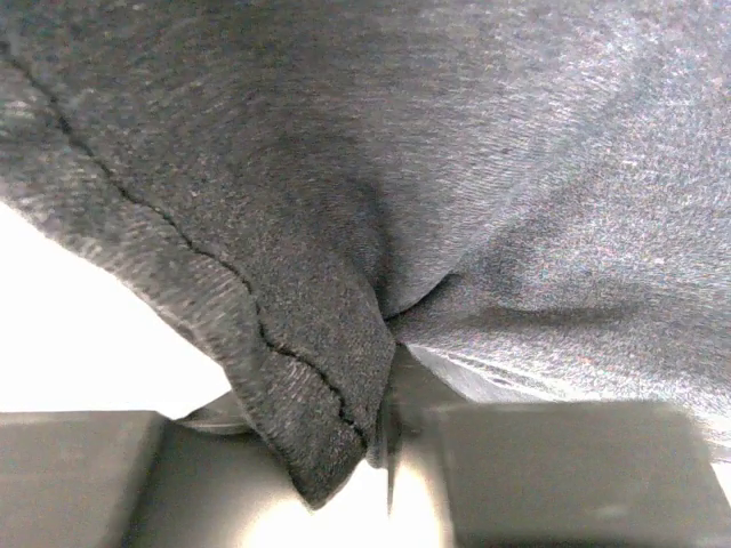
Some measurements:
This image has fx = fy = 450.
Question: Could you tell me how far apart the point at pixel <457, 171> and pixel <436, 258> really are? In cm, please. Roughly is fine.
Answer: 3 cm.

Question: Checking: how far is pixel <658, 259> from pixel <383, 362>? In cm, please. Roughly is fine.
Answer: 8 cm.

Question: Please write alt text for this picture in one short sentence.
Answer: A close-up of grey cloth with a dark line of stitching, bunched between two blurry gripper fingers.

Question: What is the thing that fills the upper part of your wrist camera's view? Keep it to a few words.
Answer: Dark grey fabric

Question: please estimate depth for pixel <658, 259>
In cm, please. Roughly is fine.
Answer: 12 cm.

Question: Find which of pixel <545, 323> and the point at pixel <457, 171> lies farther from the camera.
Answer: Pixel <545, 323>.

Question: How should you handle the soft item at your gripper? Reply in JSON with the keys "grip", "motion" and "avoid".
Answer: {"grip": "firm enough to stop the cloth slipping", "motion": "lift slowly and smoothly", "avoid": "yanking on the stitching or snagging the folds"}

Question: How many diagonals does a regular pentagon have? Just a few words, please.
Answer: Five diagonals

